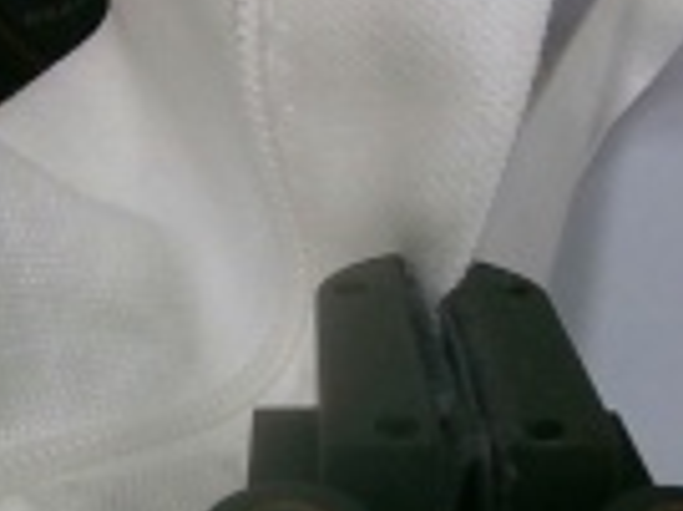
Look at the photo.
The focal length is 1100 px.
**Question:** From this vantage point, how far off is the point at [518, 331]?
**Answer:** 9.6 cm.

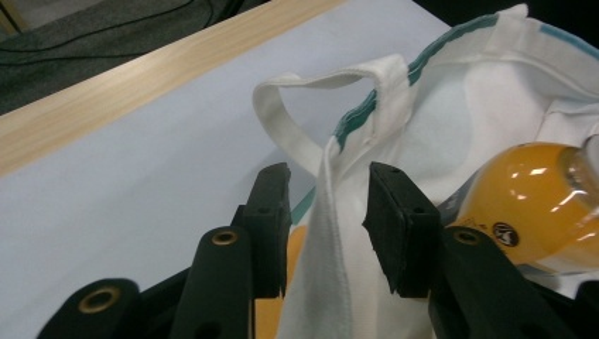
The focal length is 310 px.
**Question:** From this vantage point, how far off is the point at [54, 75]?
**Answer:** 105.2 cm.

